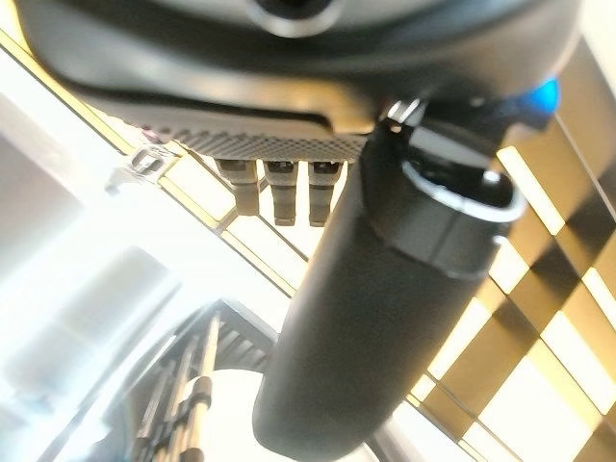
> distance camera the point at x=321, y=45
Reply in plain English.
0.041 meters, roughly.
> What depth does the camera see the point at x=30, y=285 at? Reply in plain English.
0.276 meters from the camera.
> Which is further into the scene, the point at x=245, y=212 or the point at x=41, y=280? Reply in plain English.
The more distant is the point at x=41, y=280.
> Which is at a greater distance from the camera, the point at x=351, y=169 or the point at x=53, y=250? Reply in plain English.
the point at x=53, y=250
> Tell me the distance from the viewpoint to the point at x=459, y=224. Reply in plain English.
Approximately 0.046 meters.
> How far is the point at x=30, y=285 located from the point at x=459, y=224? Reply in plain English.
About 0.378 meters.
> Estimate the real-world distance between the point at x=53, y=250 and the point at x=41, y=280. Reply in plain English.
0.032 meters or so.
